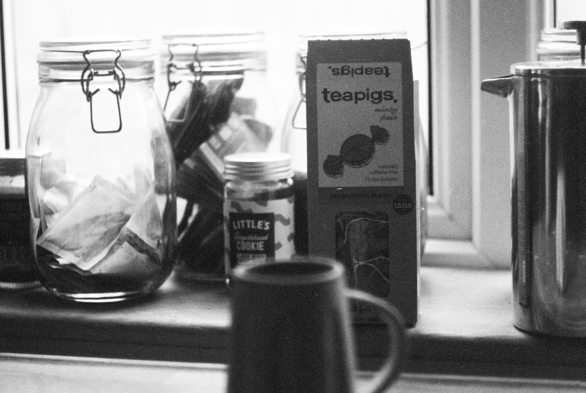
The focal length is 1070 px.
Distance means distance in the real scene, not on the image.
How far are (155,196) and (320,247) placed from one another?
22cm

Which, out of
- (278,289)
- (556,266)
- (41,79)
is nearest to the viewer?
(278,289)

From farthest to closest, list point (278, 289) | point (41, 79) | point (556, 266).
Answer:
point (41, 79) > point (556, 266) > point (278, 289)

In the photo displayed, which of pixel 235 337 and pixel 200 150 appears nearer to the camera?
pixel 235 337

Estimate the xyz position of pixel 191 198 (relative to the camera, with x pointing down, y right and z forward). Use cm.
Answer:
(0, -11, 120)

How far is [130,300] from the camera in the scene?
3.69 feet

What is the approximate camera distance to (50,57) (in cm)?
111

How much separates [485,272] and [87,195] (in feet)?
1.54

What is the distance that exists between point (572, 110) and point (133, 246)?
18.3 inches

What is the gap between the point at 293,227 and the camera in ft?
3.64

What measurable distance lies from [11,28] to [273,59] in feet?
1.18

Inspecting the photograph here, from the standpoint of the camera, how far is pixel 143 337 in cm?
105

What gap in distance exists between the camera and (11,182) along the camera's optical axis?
46.0 inches

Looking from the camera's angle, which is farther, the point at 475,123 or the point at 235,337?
the point at 475,123

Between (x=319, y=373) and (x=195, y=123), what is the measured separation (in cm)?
54

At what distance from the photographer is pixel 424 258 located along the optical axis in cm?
128

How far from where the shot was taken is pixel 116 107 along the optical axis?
1135mm

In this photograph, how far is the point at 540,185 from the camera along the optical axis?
0.95 m

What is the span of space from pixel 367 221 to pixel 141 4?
21.0 inches

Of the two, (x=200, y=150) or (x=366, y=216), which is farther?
(x=200, y=150)

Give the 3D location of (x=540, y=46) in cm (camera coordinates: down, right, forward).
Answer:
(-16, 26, 112)

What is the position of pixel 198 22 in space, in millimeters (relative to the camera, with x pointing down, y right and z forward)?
(-222, -120, 1359)

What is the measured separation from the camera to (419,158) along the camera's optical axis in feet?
3.50
